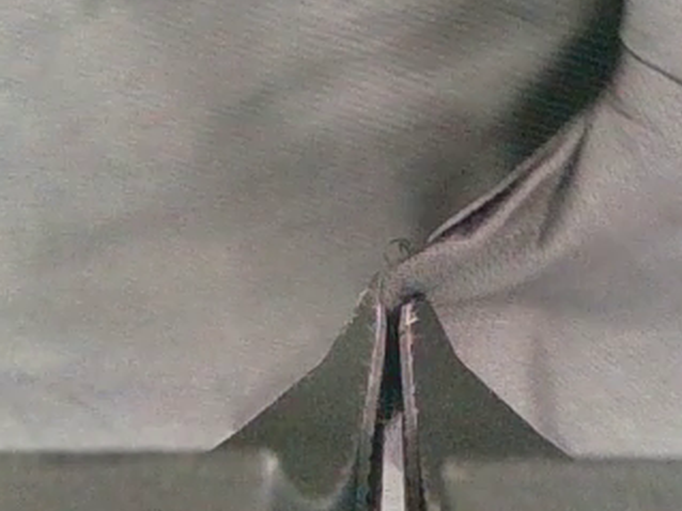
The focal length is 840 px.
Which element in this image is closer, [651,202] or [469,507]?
[469,507]

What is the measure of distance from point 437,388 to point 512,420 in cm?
1.2

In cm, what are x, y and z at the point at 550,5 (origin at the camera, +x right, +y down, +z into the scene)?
(3.8, -4.5, 14.6)

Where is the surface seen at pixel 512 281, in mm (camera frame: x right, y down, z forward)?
(36, 5, 175)

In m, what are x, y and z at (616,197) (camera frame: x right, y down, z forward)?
(0.054, -0.011, 0.160)

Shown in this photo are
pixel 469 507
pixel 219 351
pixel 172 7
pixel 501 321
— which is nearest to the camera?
pixel 469 507

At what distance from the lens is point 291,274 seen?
0.624 feet

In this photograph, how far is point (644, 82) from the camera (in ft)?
0.487

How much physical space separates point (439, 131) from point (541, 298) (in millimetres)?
43

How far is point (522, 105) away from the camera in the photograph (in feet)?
0.518

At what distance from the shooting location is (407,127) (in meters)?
0.164

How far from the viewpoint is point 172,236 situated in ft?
0.619

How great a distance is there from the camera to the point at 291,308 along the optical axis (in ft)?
0.643

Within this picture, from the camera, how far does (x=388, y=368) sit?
0.114 m

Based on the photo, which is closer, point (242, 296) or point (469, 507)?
point (469, 507)

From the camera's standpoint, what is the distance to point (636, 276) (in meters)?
0.171

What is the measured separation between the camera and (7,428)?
9.25 inches

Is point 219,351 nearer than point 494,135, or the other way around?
point 494,135

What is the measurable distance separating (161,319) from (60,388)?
0.129 ft

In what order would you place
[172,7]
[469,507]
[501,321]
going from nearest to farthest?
[469,507] → [172,7] → [501,321]

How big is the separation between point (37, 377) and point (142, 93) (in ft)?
0.297

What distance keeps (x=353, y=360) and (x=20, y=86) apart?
103mm

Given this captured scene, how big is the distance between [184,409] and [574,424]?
0.098 metres
